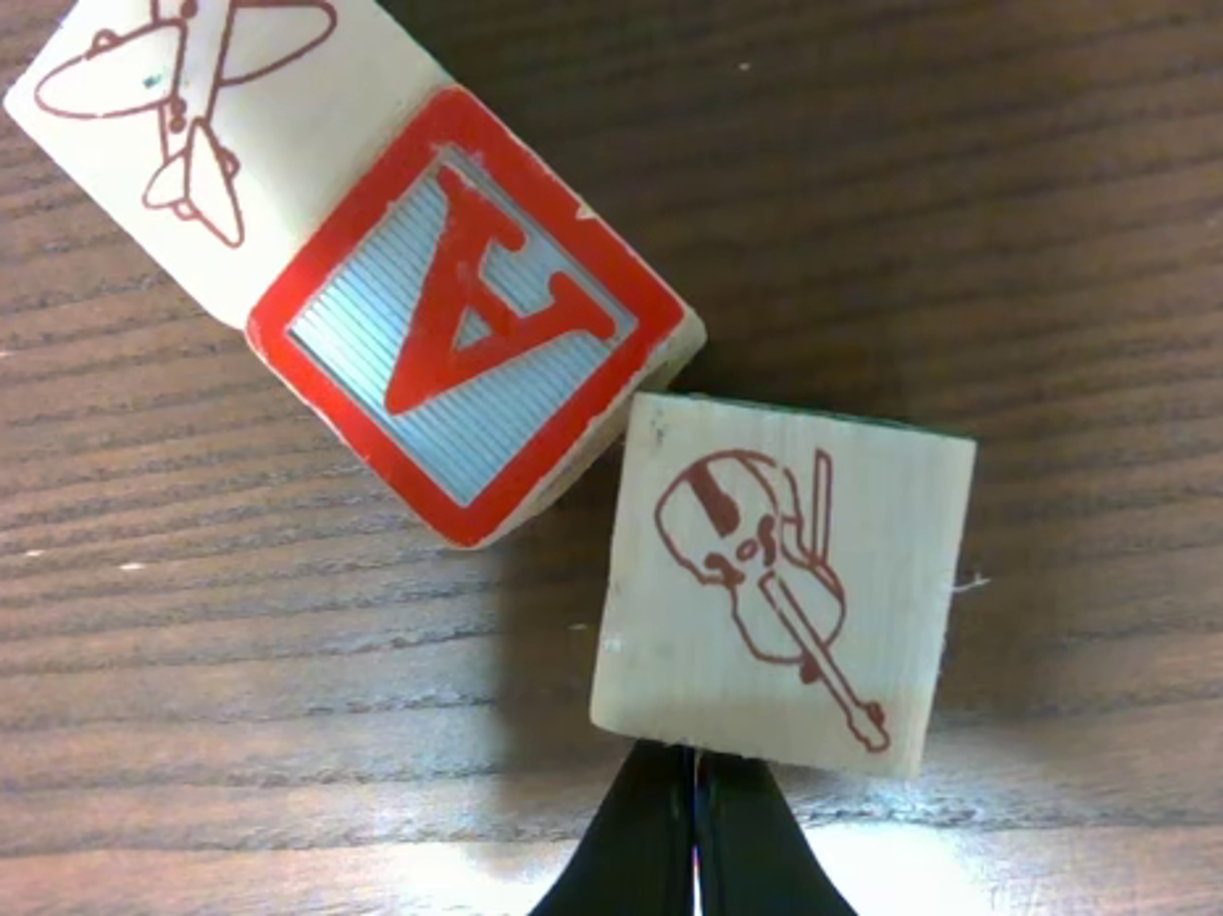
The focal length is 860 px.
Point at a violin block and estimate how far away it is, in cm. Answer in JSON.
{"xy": [787, 509], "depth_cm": 7.3}
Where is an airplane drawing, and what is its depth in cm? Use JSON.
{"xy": [209, 43], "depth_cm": 7.3}
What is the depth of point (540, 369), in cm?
7.3
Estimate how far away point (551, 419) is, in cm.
7.4
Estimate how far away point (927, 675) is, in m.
0.073
